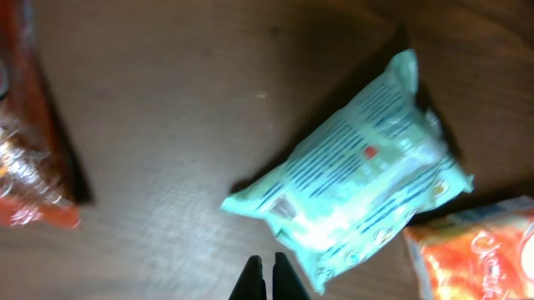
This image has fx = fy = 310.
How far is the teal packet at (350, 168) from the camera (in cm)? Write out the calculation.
Actual size ≈ 6.7 cm
Edges: (317, 129), (401, 228)
Size in the image = sqrt((401 - 317)^2 + (228 - 129)^2) = 130 px
Distance = focal length * actual size / size in the image = 310 * 6.7 / 130 = 16.0 cm
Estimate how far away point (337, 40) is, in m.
0.17
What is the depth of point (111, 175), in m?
0.19
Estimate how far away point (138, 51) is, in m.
0.17
